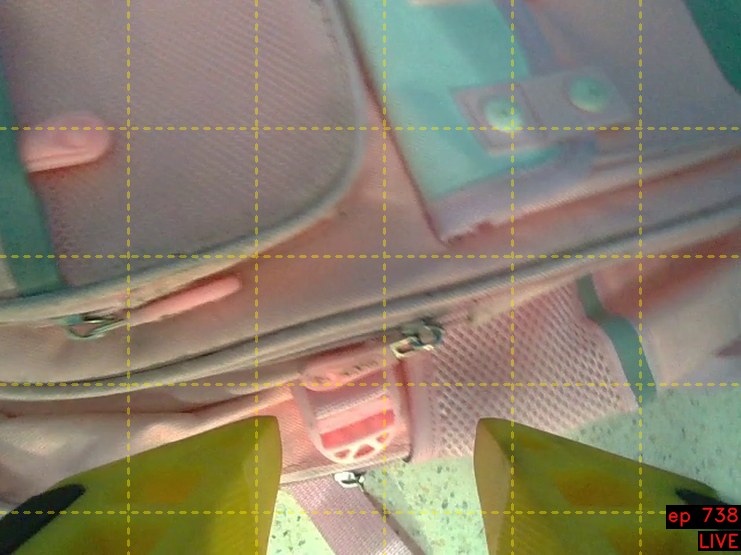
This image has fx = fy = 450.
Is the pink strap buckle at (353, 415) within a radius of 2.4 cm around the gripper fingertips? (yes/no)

No

